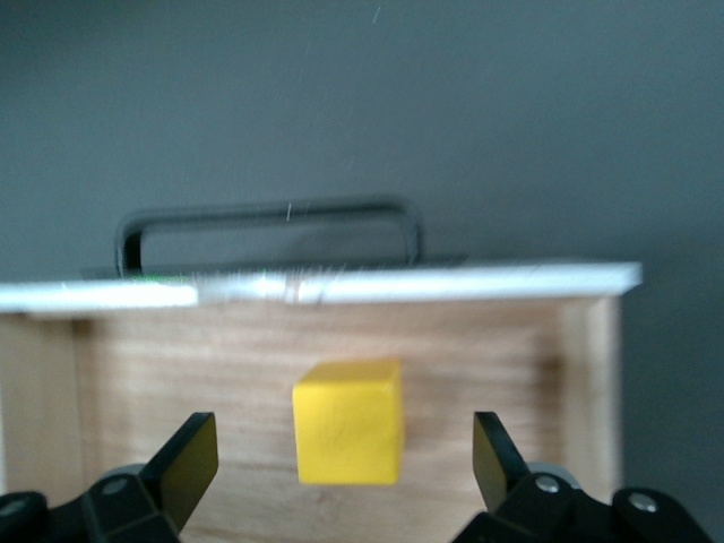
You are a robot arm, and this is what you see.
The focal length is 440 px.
Of the block seen at 348,421 and the surface at 597,76, which is a longer way from the camera?
Answer:
The surface at 597,76
Depth reading at the surface at 302,394?
Answer:
About 19.1cm
Which is closer: the surface at 33,75, the surface at 337,365?
Answer:
The surface at 337,365
Please tell me the depth of the surface at 96,310 as seen from the camera.
Answer:
About 26.7cm
What's the depth of the surface at 196,256 in this frame?
Answer:
About 38.1cm
